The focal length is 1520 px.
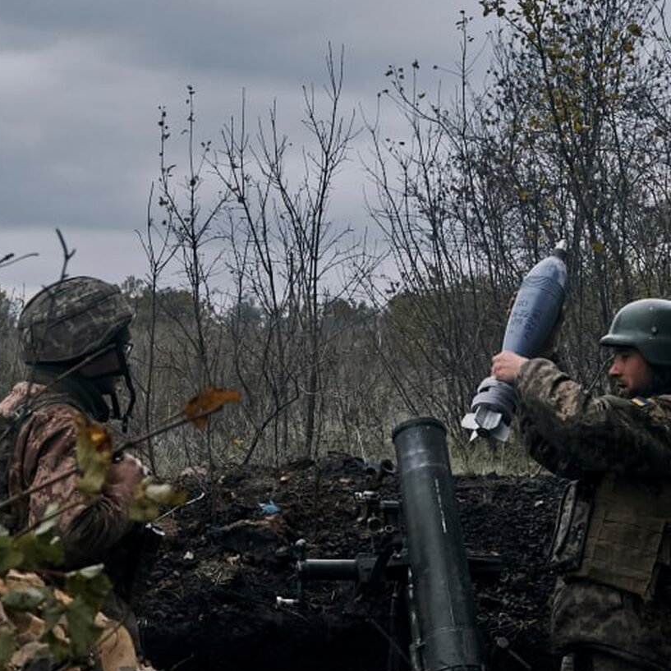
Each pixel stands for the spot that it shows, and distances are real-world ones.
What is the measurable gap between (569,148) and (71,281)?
7.37 m

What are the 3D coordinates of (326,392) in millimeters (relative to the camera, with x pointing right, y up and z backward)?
(-76, -486, -12873)

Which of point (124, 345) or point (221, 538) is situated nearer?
point (124, 345)

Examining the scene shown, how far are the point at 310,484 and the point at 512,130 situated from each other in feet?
14.5

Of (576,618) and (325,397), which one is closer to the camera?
(576,618)

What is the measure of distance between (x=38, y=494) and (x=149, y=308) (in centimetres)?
1728

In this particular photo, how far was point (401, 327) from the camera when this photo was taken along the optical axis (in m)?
13.1

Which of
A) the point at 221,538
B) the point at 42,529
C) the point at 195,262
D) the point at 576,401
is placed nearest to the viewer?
the point at 42,529

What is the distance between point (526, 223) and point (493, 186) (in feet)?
1.44

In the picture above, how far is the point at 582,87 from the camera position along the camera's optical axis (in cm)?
1186

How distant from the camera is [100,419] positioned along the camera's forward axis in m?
5.09

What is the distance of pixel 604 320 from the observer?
39.2 ft

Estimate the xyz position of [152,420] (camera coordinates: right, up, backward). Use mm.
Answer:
(-1622, -757, -13525)

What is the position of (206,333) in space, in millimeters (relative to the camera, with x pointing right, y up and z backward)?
(-1100, 13, -13037)

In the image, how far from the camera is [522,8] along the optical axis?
1169 centimetres

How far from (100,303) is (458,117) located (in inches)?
313

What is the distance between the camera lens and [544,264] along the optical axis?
5509 millimetres

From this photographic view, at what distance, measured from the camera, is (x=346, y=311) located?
13.3m

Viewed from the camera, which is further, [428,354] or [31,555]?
[428,354]

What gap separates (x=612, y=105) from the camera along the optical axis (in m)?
11.8

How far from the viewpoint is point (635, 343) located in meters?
5.49

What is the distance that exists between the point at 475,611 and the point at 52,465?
1660 millimetres

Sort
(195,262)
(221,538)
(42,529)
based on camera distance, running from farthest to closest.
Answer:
(195,262) → (221,538) → (42,529)
